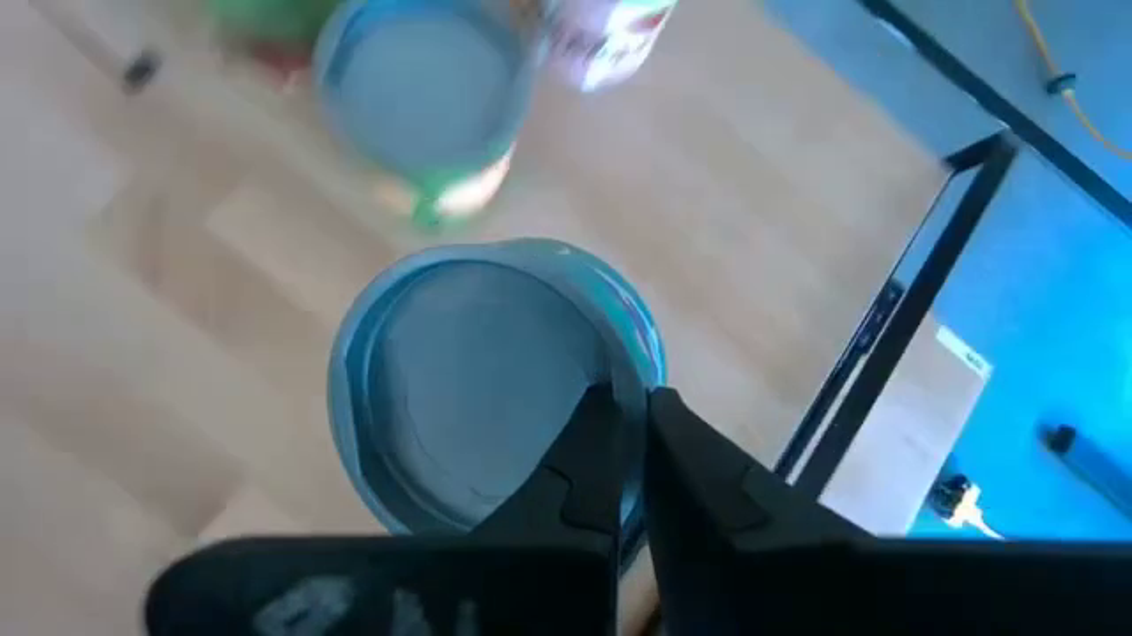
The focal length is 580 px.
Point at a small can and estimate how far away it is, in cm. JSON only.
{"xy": [604, 29], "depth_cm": 21.3}
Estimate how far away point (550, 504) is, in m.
0.062
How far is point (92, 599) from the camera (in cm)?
30.7
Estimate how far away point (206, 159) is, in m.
0.351
